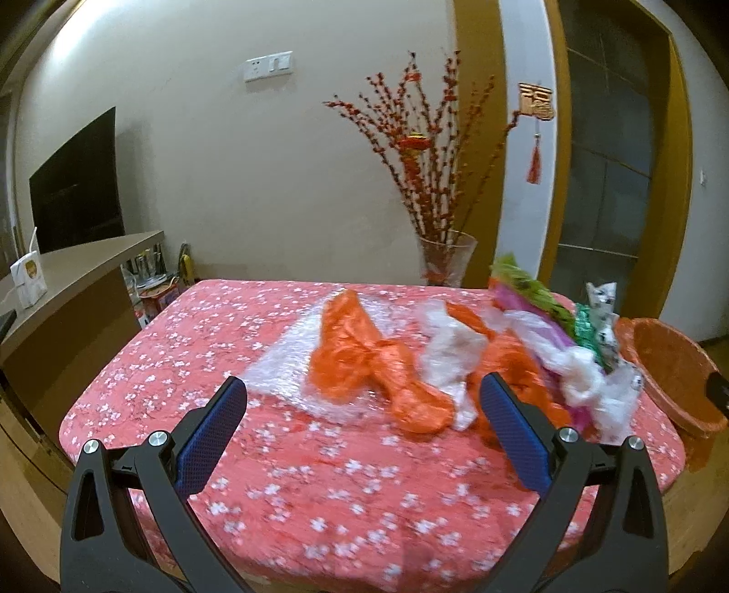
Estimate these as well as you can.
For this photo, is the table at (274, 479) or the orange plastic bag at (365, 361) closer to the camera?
The table is nearer.
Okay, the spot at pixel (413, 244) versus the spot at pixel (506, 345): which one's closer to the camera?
Pretty sure it's the spot at pixel (506, 345).
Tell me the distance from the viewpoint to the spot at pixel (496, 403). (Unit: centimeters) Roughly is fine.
9 cm from the camera.
